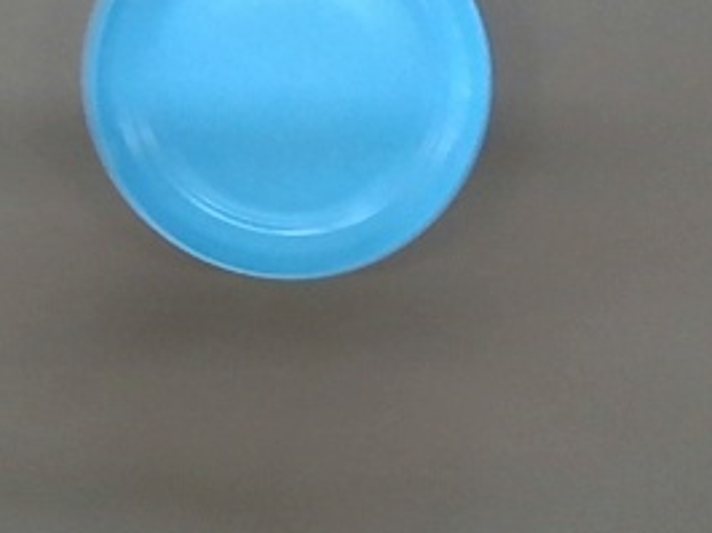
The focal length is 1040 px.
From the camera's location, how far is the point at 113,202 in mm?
538

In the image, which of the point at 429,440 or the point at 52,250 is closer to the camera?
the point at 52,250

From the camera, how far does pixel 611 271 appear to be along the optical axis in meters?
0.568

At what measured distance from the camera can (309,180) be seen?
20.96 inches

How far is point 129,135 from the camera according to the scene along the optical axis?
0.512 meters

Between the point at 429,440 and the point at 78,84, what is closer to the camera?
the point at 78,84

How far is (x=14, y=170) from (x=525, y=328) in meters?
0.286

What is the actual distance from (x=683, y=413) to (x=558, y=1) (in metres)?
0.241

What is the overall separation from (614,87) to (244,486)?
0.297 metres

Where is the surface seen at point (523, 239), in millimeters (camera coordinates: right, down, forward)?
(88, -15, 559)

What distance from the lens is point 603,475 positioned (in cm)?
60.5

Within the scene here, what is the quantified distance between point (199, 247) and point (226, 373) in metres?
0.082

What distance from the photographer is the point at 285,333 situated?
0.567m

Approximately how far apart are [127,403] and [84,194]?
12.0cm

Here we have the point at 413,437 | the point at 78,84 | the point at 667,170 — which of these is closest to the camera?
the point at 78,84

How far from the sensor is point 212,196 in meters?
0.531

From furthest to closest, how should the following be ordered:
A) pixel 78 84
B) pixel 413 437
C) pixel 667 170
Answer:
1. pixel 413 437
2. pixel 667 170
3. pixel 78 84

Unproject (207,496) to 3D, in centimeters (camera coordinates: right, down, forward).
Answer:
(-8.5, 12.9, 59.5)

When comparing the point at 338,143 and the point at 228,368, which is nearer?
the point at 338,143

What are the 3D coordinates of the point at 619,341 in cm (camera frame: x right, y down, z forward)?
(14.2, 4.0, 58.0)

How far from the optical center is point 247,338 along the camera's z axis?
1.859ft

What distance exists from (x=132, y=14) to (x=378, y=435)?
10.44 inches

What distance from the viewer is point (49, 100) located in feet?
1.705
